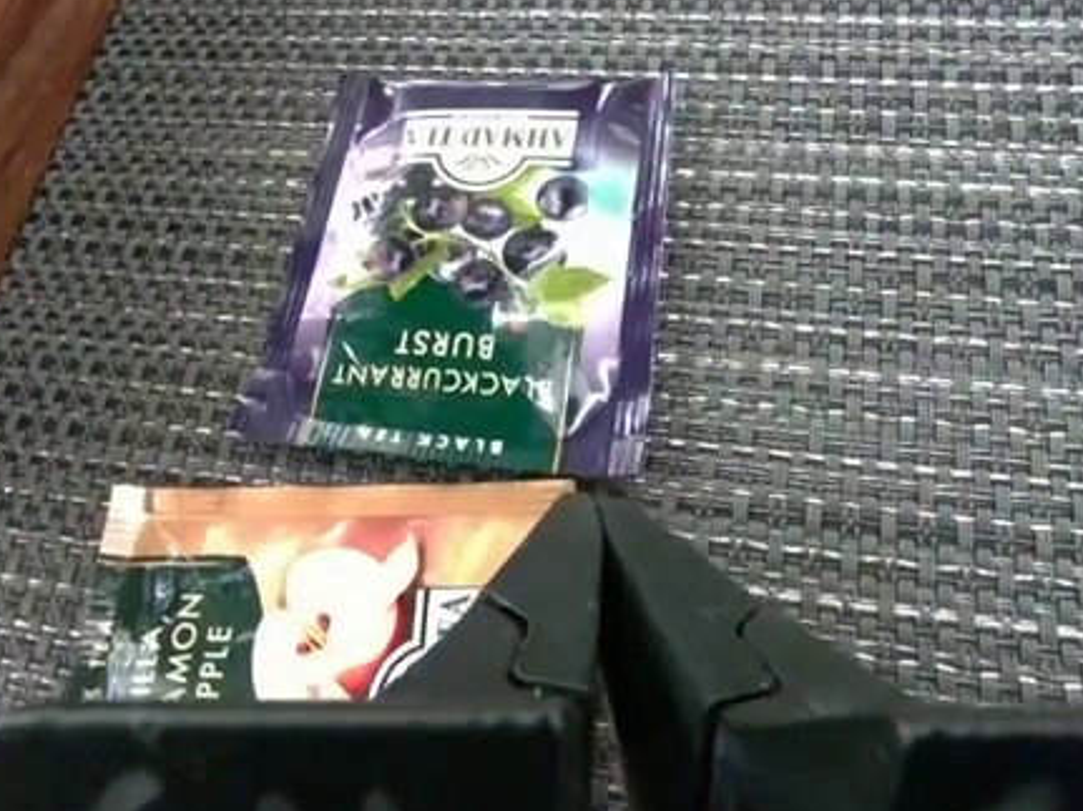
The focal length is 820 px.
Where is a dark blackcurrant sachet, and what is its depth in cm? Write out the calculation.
Location: (463, 340)
Opposite edges: (295, 251), (656, 278)
Apparent span = sqrt((656 - 295)^2 + (278 - 251)^2) = 362 px
Physical span ≈ 6.4 cm
Distance = focal length * physical span / apparent span = 820 * 6.4 / 362 = 14.5 cm
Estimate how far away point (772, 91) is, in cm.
14.6
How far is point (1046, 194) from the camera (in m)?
0.130
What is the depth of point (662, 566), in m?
0.081
